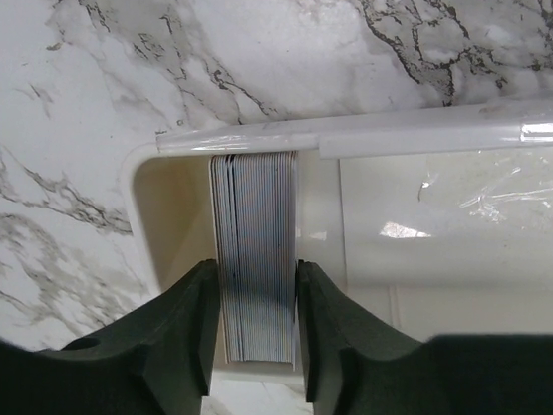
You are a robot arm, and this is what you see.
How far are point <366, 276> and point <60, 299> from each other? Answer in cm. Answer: 20.9 cm
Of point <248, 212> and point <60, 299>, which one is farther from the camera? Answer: point <60, 299>
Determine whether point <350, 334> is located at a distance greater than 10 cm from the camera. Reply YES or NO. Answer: NO
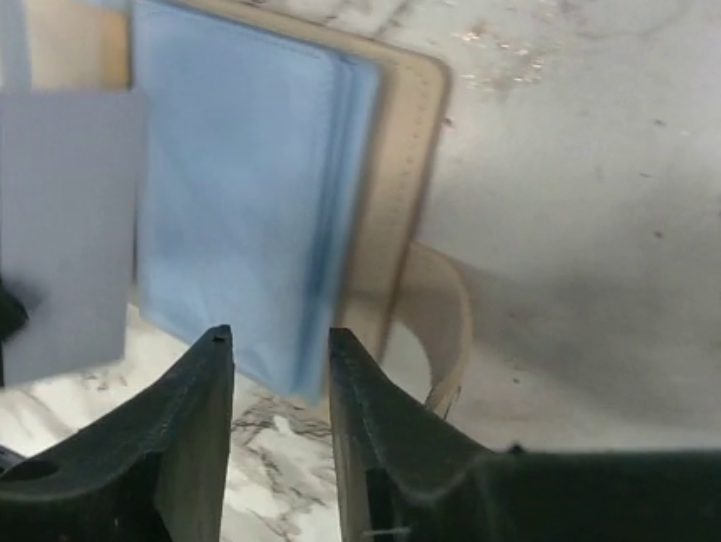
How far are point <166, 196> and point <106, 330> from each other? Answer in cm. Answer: 4.4 cm
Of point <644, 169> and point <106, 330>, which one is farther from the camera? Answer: point <106, 330>
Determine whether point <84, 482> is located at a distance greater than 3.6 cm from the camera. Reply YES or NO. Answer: YES
